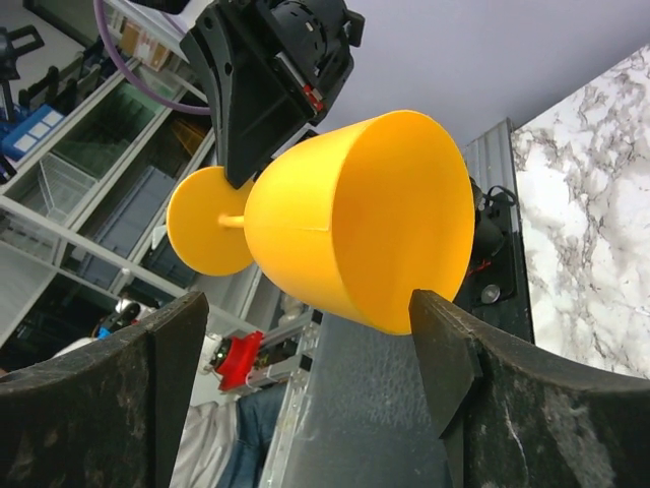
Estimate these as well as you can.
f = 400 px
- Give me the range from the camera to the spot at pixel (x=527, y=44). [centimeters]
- 63.6 centimeters
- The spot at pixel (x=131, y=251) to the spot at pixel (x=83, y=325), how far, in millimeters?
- 993 millimeters
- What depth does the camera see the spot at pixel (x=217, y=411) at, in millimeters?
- 1131 millimeters
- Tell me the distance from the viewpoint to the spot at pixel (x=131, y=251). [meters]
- 1.890 meters
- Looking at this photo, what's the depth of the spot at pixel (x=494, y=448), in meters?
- 0.077 meters
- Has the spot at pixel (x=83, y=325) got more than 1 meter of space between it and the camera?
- Yes
